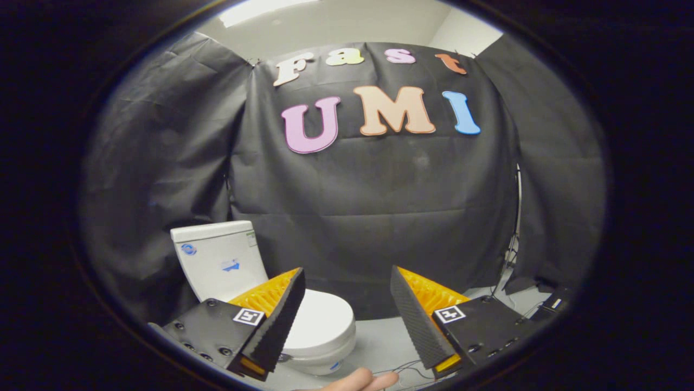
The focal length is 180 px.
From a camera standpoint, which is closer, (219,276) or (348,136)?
(219,276)

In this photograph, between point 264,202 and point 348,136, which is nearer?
point 348,136

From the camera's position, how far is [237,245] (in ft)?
1.816

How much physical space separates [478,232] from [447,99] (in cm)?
73.1

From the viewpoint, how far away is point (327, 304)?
42.3cm

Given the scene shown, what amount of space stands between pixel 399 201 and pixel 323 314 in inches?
20.68

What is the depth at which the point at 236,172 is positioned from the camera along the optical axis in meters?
0.789

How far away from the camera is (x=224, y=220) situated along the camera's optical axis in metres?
0.712

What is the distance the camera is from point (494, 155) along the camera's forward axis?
0.606 metres

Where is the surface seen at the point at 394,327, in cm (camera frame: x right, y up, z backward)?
(20.7, -68.4, -63.1)

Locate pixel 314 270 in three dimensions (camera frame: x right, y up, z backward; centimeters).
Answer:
(-17.2, -36.1, -75.6)

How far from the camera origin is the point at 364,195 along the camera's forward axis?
0.702 metres

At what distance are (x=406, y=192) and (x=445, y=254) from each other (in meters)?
0.362

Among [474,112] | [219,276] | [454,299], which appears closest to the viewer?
[454,299]

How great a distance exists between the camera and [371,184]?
69.7cm

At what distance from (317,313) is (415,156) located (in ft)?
2.330

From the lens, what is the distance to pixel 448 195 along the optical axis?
0.650 metres

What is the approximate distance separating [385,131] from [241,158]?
2.448ft

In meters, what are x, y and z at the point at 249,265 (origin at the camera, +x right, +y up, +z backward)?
(-0.409, -0.286, -0.583)

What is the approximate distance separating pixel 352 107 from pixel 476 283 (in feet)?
3.853

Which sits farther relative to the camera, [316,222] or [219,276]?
[316,222]

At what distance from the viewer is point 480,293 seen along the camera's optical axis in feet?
2.253

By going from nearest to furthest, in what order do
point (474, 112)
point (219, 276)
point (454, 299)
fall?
point (454, 299), point (219, 276), point (474, 112)
